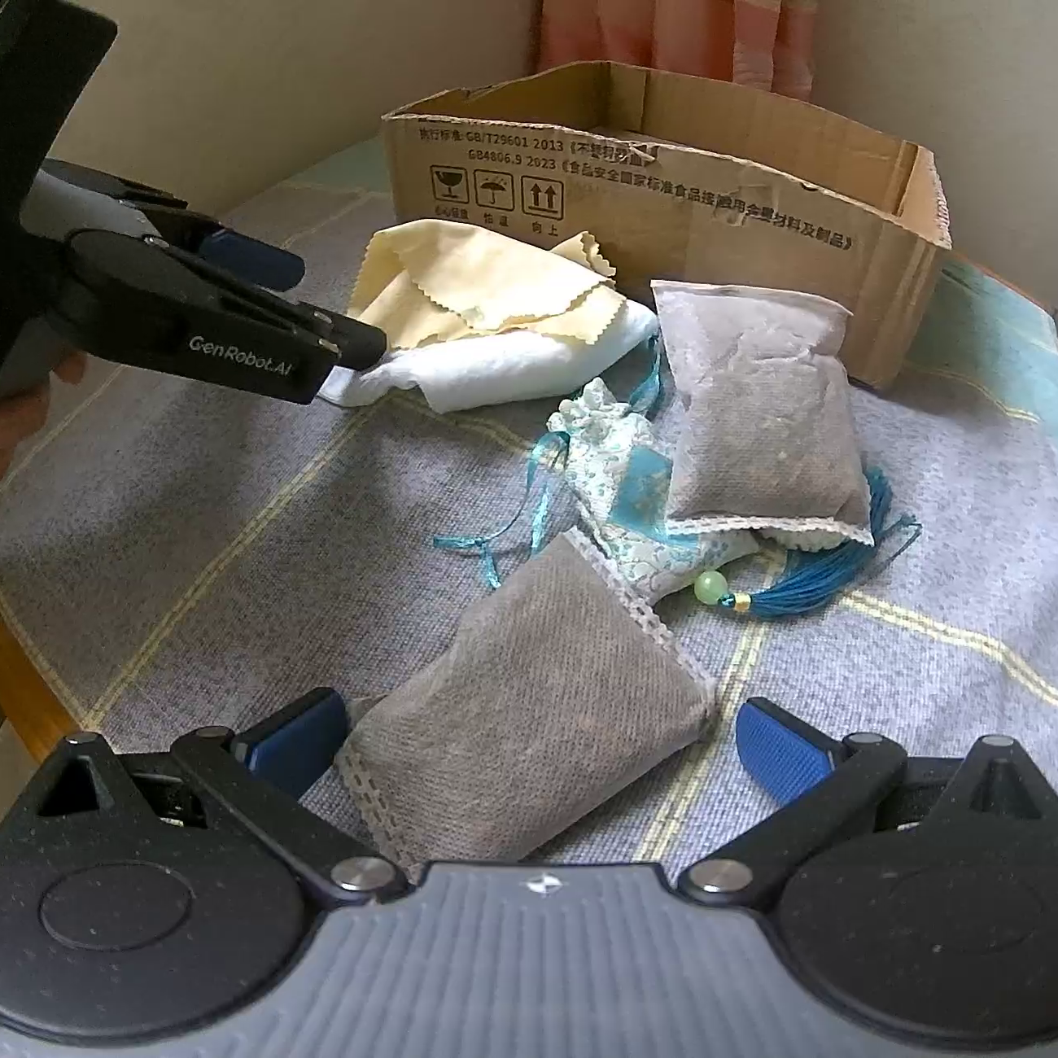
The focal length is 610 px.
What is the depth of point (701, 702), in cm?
14.8
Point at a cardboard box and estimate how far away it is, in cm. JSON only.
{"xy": [692, 177], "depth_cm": 19.3}
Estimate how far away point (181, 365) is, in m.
0.121
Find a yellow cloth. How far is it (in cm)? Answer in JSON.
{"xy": [435, 281], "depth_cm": 23.1}
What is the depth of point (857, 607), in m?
0.172
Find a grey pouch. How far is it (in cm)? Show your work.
Position in the image: (561, 688)
Endpoints: (450, 644), (583, 814)
Size in pixels = sqrt((583 - 450)^2 + (814 - 644)^2) = 216 px
Physical size: about 5.1 cm
Distance from the camera = focal length * physical size / size in pixels = 610 * 5.1 / 216 = 14.4 cm
